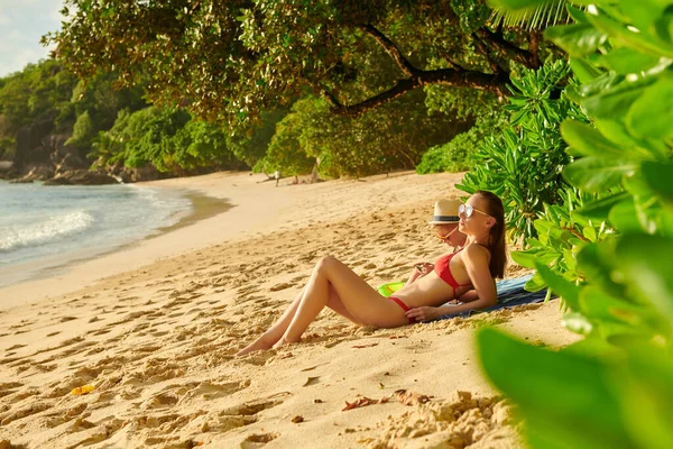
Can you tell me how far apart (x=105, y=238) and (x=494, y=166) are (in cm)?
1405

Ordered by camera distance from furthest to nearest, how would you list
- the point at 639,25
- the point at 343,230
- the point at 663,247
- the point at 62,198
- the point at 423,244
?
the point at 62,198 > the point at 343,230 > the point at 423,244 > the point at 639,25 > the point at 663,247

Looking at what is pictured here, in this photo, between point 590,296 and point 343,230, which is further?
point 343,230

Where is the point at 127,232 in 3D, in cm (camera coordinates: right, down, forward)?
(-549, 22, 1852)

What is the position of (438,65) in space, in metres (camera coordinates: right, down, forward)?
(2.14, -3.35, 14.90)

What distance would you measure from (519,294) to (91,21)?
799cm

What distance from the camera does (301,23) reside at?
8.02 metres

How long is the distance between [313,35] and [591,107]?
307 inches

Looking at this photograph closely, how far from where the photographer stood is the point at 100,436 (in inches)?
129

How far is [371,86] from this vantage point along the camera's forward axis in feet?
86.3

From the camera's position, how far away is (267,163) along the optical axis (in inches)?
1604

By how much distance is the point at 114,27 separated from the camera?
9.88 m

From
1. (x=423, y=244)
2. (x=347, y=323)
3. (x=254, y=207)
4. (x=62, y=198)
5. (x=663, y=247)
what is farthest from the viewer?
(x=62, y=198)

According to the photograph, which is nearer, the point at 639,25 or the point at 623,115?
the point at 639,25

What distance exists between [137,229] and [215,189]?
2182 cm

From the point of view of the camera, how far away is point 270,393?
3.35 m

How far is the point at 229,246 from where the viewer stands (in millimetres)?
12805

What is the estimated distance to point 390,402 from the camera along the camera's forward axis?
2.77 m

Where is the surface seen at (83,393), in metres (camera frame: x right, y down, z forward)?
(-1.50, 1.00, 4.19)

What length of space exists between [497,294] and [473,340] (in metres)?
4.42

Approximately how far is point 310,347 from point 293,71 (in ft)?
16.7

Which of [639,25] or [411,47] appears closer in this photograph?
[639,25]

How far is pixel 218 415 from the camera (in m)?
3.09
